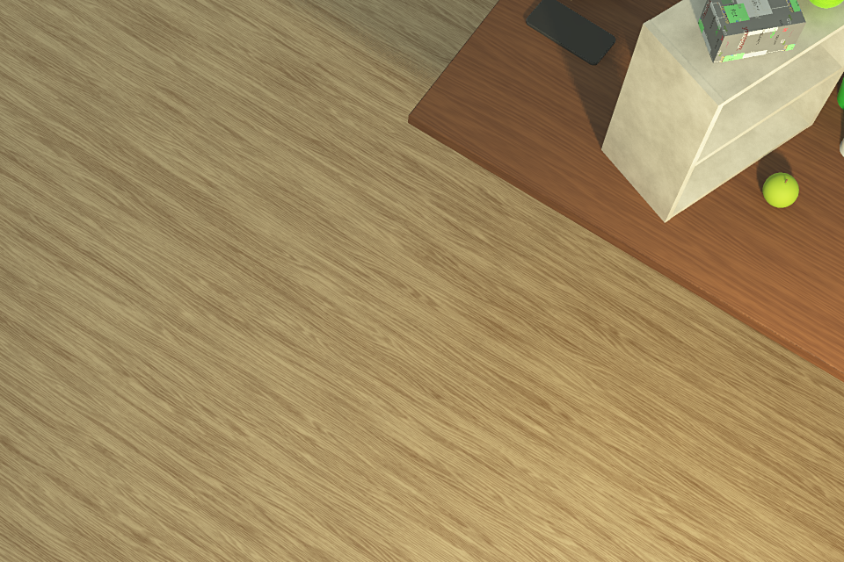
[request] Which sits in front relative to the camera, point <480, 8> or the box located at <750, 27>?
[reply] the box located at <750, 27>
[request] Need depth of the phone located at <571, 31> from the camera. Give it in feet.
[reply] ~8.3 ft
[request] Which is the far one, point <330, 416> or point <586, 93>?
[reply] point <330, 416>
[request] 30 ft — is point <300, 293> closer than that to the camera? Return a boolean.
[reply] true
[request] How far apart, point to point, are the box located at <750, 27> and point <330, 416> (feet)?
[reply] ~4.5 ft
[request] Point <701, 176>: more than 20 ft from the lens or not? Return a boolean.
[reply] false
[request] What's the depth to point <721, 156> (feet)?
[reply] ~8.0 ft
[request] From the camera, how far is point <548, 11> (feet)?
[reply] ~8.4 ft
